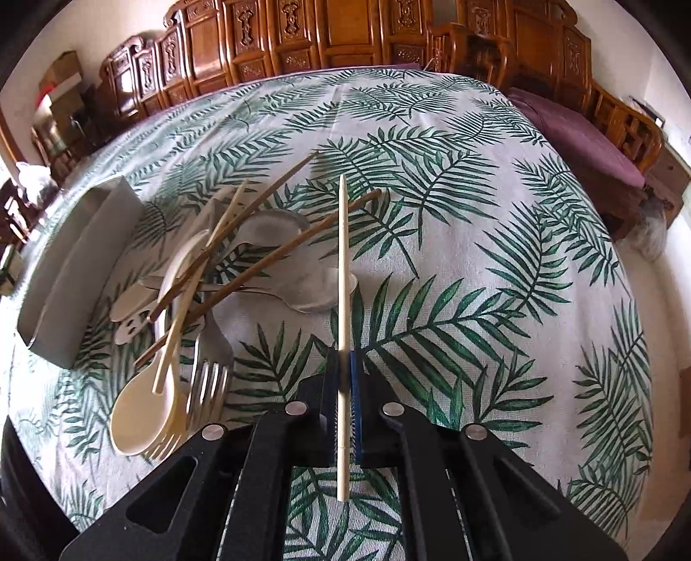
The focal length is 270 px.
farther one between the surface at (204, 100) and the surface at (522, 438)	The surface at (204, 100).
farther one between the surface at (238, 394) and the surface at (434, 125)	The surface at (434, 125).
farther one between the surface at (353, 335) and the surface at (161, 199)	The surface at (161, 199).
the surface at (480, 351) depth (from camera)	0.128 m.
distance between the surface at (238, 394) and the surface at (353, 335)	0.071 m.
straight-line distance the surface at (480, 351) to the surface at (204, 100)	0.728 m.
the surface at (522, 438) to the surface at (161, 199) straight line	0.379 m.
